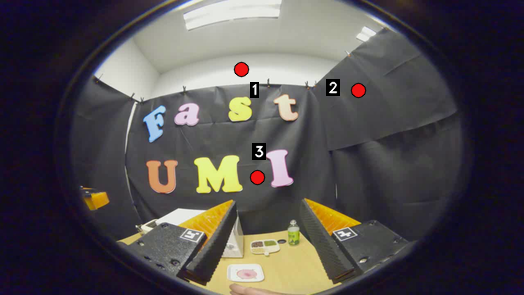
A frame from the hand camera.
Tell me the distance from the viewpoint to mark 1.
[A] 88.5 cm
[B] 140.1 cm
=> [B]
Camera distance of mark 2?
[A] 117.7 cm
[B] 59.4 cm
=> [B]
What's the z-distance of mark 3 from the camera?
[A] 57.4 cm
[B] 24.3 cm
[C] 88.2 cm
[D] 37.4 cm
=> [C]
